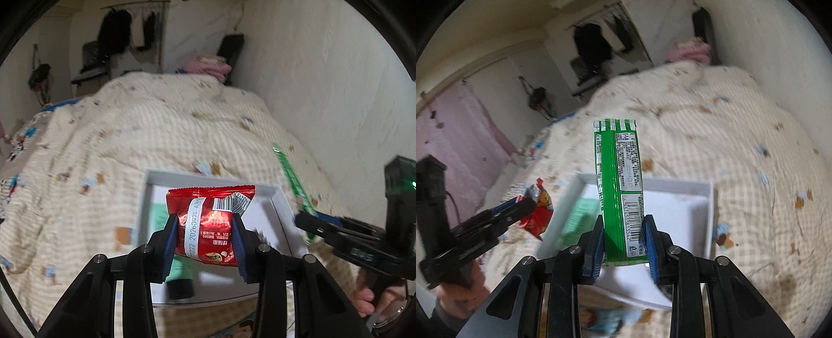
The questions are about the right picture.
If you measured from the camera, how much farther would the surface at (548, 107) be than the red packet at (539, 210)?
~1705 millimetres.
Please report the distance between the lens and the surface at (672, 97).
~493 millimetres.
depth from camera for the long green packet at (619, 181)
~120 millimetres.
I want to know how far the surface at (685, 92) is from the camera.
~502 millimetres.
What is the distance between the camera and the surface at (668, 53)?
~1060 millimetres.
